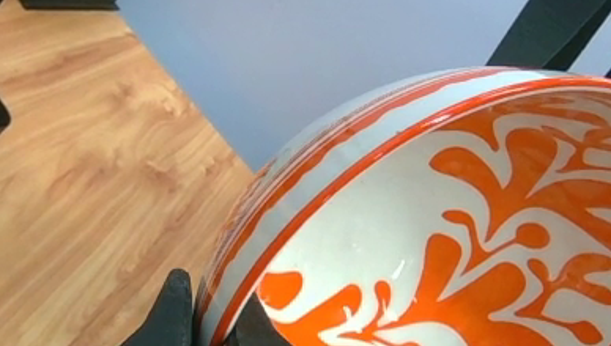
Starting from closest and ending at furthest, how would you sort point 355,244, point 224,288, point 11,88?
point 224,288
point 355,244
point 11,88

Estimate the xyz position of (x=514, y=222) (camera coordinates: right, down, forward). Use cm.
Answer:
(4.8, 1.2, 16.6)

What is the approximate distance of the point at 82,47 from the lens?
666mm

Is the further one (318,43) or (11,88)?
(318,43)

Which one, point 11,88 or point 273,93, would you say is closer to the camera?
point 11,88

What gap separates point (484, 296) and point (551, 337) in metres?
0.018

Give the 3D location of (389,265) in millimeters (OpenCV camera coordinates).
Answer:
(20, 22, 166)

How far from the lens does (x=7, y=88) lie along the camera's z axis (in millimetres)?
538

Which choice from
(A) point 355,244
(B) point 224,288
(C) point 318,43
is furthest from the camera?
(C) point 318,43

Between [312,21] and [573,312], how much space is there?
63.5 cm

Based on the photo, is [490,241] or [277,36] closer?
[490,241]

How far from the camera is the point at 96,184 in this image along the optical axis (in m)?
0.561

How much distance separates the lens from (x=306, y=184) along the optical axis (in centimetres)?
10.9

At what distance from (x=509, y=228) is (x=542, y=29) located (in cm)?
7.7

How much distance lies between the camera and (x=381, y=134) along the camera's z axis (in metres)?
0.112

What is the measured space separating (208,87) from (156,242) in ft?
0.943

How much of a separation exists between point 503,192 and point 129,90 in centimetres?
58.2

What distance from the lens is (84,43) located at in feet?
2.212

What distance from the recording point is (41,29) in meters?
0.627

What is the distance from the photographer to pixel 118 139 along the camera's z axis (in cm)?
62.5

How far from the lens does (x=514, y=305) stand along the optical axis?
6.73 inches

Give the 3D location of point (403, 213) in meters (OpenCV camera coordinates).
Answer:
(0.022, 0.009, 0.162)

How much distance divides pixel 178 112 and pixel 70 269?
299 mm
